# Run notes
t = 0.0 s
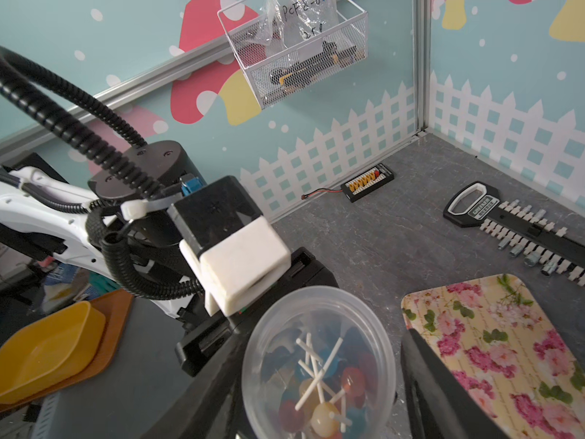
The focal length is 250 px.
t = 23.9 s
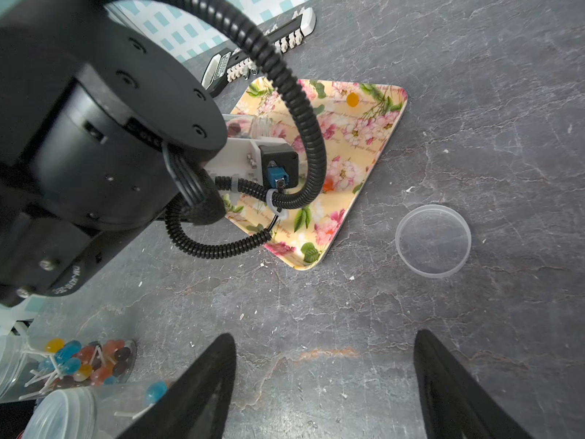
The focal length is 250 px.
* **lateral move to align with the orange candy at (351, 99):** right: 0.036 m
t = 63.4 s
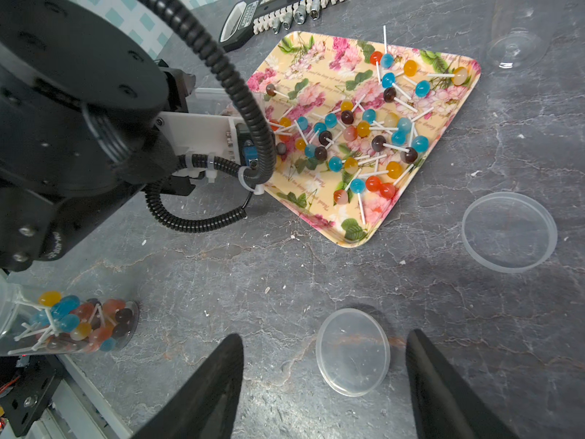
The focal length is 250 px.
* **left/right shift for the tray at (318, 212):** left: 0.005 m
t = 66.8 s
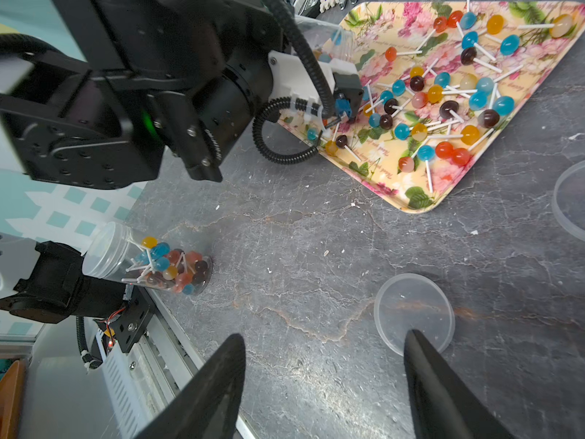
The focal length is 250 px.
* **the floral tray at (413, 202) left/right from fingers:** right: 0.081 m
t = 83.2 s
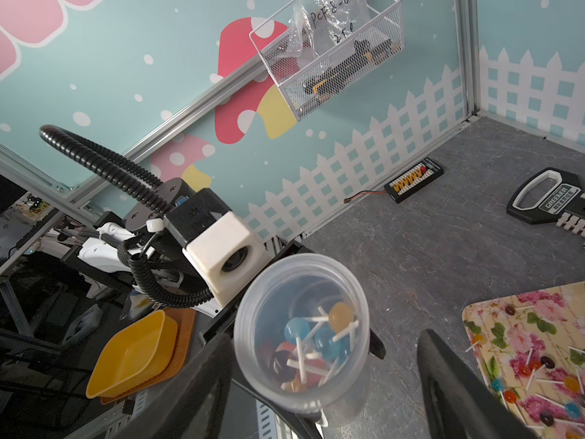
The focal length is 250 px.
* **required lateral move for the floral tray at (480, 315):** right
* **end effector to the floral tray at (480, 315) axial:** 0.243 m
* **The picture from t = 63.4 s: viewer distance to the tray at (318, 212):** 0.251 m
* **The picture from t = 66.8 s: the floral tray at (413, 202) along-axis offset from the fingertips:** 0.140 m
